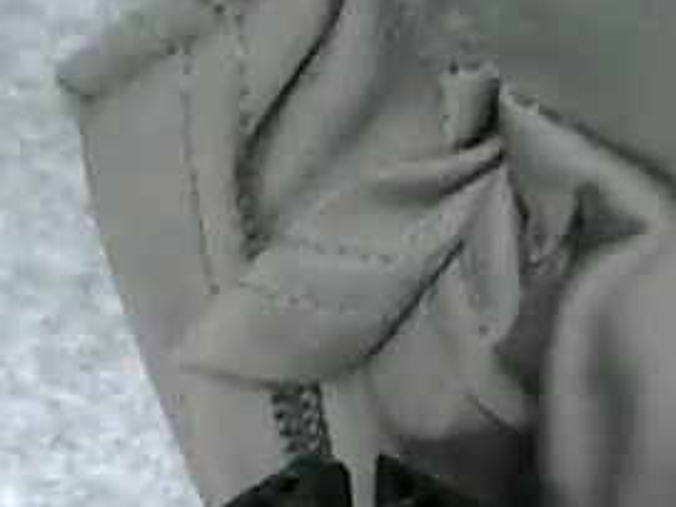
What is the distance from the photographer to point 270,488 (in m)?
0.122

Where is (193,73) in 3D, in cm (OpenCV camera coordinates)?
(-1.6, -1.9, 12.6)

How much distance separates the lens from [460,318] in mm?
130

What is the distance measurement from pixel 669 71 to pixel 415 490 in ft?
0.171

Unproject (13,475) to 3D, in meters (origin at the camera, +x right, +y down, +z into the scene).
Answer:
(-0.043, 0.029, 0.152)

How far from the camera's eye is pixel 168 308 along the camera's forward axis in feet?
0.437

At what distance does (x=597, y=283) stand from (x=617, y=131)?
0.017 metres

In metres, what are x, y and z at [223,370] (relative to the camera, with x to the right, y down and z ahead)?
(-0.013, 0.014, 0.134)

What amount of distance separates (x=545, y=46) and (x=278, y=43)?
0.092ft

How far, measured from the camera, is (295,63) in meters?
0.123

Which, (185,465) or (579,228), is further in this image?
(185,465)

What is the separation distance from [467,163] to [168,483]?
0.060 metres

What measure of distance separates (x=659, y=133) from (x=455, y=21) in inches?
0.98

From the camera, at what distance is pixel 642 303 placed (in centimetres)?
12.4

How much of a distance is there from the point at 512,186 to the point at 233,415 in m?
0.044

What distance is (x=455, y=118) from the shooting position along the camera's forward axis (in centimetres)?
12.4

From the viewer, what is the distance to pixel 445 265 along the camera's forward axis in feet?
0.422

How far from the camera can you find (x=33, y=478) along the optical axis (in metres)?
0.152

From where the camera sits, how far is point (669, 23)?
117mm
